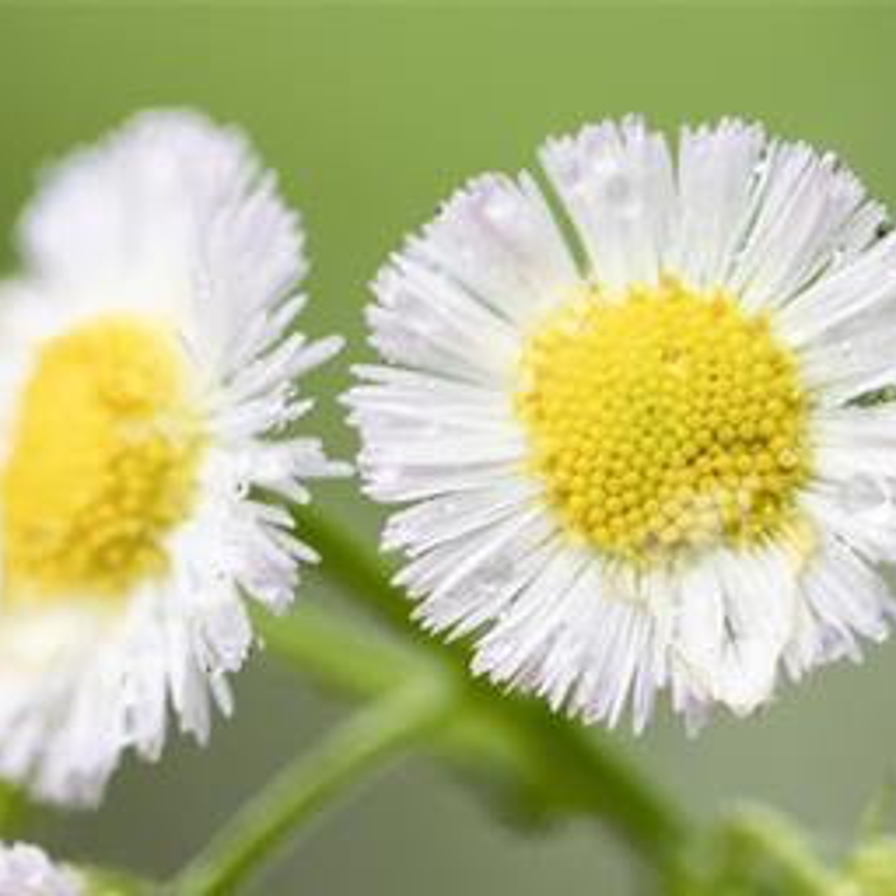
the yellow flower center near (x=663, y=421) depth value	11.6 cm
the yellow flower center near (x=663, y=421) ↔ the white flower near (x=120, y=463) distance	1.9 cm
